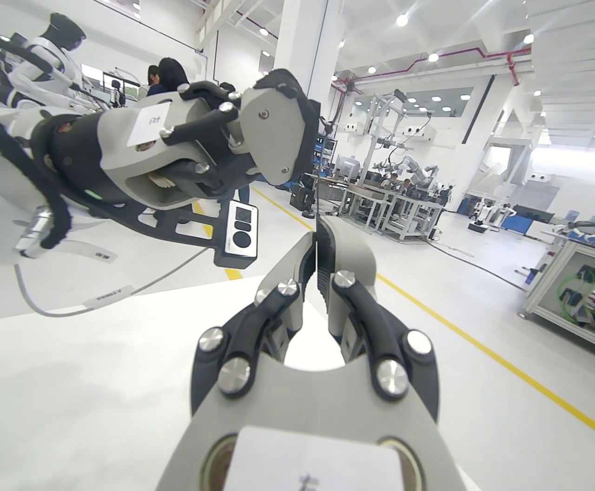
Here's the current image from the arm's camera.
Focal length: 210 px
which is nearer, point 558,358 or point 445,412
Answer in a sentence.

That would be point 445,412.

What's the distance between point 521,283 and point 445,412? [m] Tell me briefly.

~3.53 meters

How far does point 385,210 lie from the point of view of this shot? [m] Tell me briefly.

Somewhere near 4.43 meters.

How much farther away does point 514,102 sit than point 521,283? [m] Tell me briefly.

Close to 2.29 meters.

